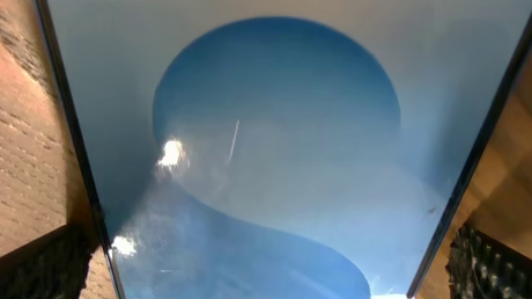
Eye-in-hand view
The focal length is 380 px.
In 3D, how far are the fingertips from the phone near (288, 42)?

I estimate 0.058 meters.

